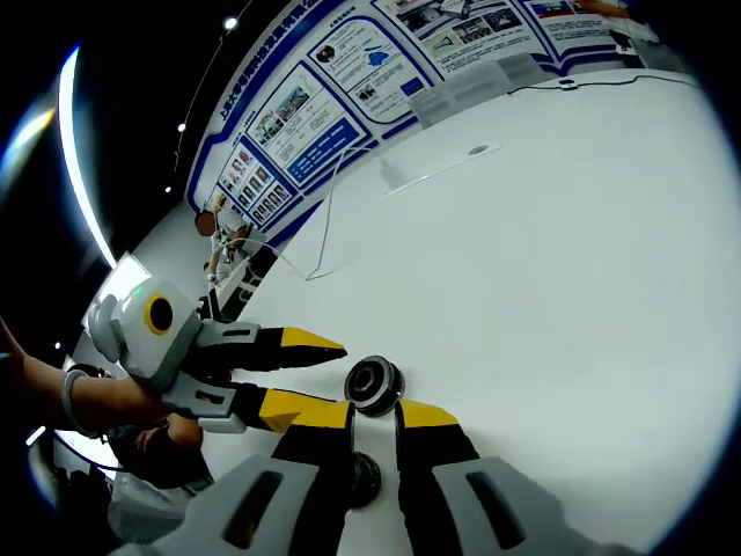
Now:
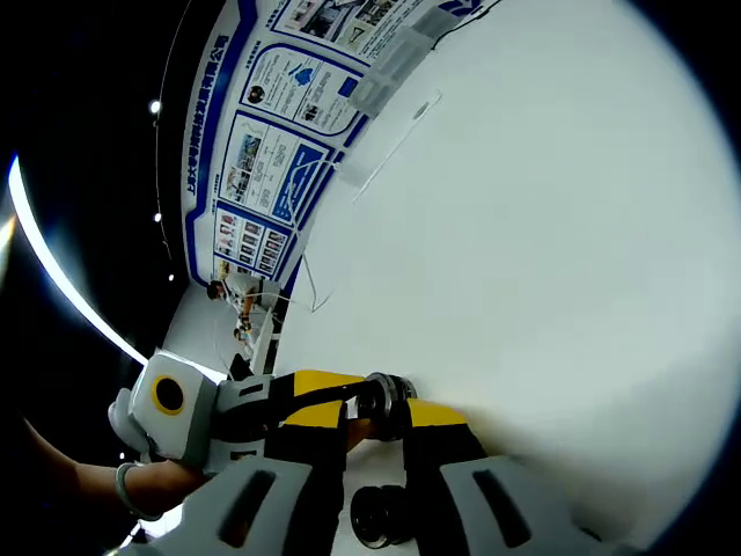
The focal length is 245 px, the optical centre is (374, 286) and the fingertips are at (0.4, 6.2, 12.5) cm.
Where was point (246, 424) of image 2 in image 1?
[221, 364]
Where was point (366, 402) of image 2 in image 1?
[362, 378]
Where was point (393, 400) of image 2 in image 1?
[389, 386]
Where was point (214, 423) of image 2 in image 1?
[189, 353]
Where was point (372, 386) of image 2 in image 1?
[372, 365]
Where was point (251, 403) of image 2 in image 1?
[234, 344]
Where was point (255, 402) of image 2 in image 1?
[238, 344]
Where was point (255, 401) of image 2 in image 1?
[239, 343]
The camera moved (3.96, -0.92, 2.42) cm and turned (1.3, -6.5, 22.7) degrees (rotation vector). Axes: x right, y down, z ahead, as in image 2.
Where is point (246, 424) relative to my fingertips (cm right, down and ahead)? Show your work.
Same point in image 1: (221, 364)
Lens distortion: too large to triangulate
Depth by eye ≈ 14.6 cm
Right of the camera ≈ -9.8 cm
Down from the camera ≈ 10.5 cm
From the fingertips = (right, down, depth) − fingertips = (-9.8, 10.5, 14.6) − (0.4, 6.2, 12.5) = (-10.2, 4.3, 2.1) cm
Between the fingers? no
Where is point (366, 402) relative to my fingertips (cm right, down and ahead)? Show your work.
Same point in image 1: (362, 378)
Lens distortion: small
With the camera's turn undone = (362, 378) rotated by (-1.3, 6.5, -22.7) degrees = (427, 377)
Parallax in x = 427 − 366 = 61 px
Pixels from centre = 427 − 374 = 53 px
Depth = (focal length × move right − pixels from centre × move ahead) / parallax = (245 × 3.96 − 53 × 2.42) / 61 = (970.2 − 128.26) / 61 = 841.94 / 61 = 13.8 cm
Right of the camera ≈ -0.5 cm
Down from the camera ≈ 7.1 cm
From the fingertips = (right, down, depth) − fingertips = (-0.5, 7.1, 13.8) − (0.4, 6.2, 12.5) = (-0.9, 0.9, 1.3) cm
Between the fingers? maybe
